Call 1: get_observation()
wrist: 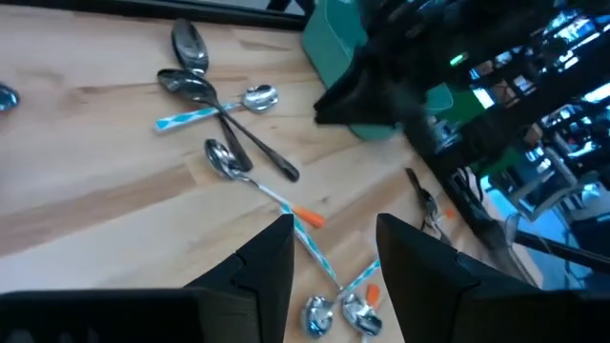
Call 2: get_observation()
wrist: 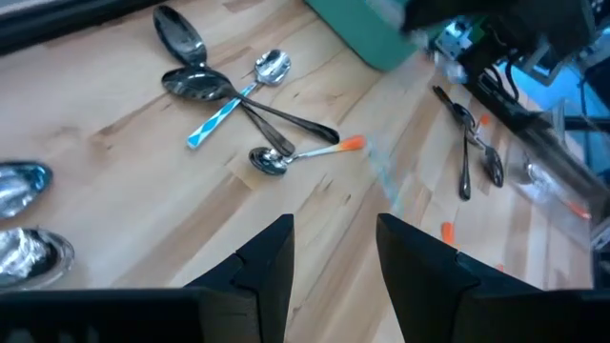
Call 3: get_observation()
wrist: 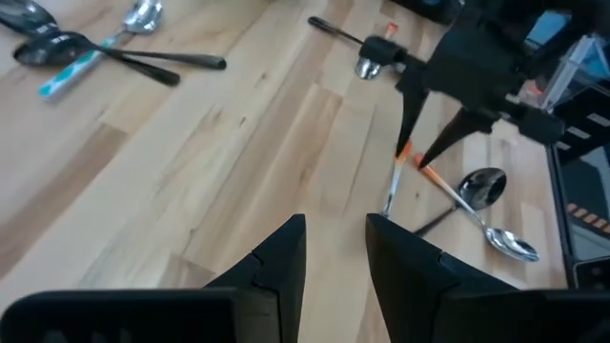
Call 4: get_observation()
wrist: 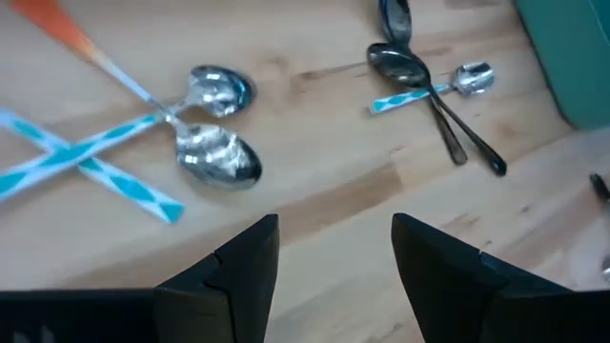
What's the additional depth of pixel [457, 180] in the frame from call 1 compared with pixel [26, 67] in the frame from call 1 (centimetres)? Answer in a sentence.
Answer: Along the optical axis, pixel [457, 180] in the frame from call 1 is offset behind pixel [26, 67] in the frame from call 1 by 37.8 cm.
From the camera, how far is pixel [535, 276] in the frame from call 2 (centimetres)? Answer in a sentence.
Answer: The range from the camera to pixel [535, 276] in the frame from call 2 is 43.5 cm.
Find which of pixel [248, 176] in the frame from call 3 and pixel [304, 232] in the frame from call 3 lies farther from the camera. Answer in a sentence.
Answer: Between pixel [248, 176] in the frame from call 3 and pixel [304, 232] in the frame from call 3, the more distant from the lens is pixel [248, 176] in the frame from call 3.
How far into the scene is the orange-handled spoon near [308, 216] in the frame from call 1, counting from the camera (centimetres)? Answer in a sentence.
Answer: From the lens, the orange-handled spoon near [308, 216] in the frame from call 1 is about 37.8 cm away.
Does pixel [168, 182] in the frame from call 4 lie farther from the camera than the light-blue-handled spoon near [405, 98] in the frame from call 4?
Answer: No.
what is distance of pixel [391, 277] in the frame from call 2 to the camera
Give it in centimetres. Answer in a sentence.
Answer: In camera coordinates, pixel [391, 277] in the frame from call 2 has a depth of 9.2 cm.
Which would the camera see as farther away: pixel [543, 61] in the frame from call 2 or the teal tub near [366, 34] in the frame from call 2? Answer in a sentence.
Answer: Ranking pixel [543, 61] in the frame from call 2 and the teal tub near [366, 34] in the frame from call 2 by depth, the farther comes out as pixel [543, 61] in the frame from call 2.
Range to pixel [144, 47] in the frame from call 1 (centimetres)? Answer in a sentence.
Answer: The range from the camera to pixel [144, 47] in the frame from call 1 is 35.3 cm.
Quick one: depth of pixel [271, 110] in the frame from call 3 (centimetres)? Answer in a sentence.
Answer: The depth of pixel [271, 110] in the frame from call 3 is 35.9 cm.
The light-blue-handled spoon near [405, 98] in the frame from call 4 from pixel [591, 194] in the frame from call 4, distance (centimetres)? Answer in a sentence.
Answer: The estimated distance from pixel [591, 194] in the frame from call 4 to the light-blue-handled spoon near [405, 98] in the frame from call 4 is 30.8 cm.
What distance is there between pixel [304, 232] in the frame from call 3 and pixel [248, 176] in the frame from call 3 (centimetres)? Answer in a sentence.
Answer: From pixel [304, 232] in the frame from call 3 to pixel [248, 176] in the frame from call 3 it is 22.5 cm.
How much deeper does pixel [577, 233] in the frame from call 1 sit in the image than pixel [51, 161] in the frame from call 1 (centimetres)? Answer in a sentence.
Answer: The depth offset of pixel [577, 233] in the frame from call 1 relative to pixel [51, 161] in the frame from call 1 is 333.1 cm.
